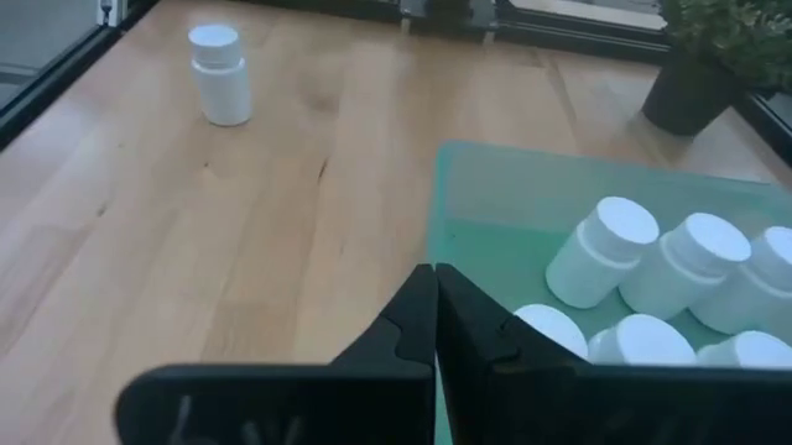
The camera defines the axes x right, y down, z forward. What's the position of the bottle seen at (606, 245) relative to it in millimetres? (120, 12, 228)
